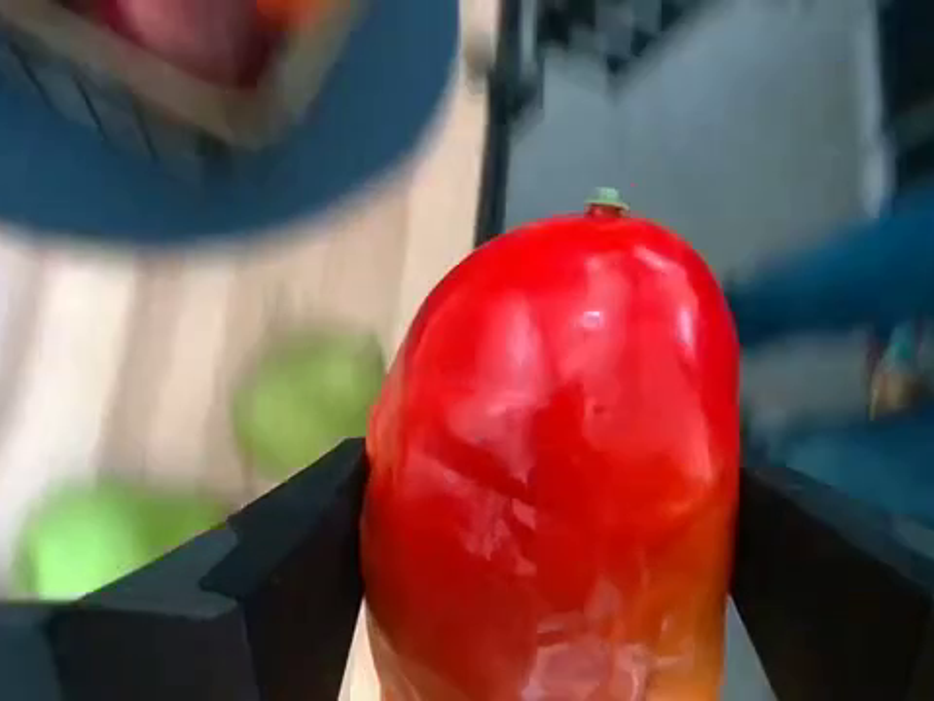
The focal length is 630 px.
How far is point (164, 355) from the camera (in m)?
0.320
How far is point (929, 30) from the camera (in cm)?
186.3
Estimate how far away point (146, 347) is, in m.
0.317
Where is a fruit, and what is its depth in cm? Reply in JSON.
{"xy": [555, 431], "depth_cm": 8.0}
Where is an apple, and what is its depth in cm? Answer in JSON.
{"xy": [304, 400], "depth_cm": 27.4}
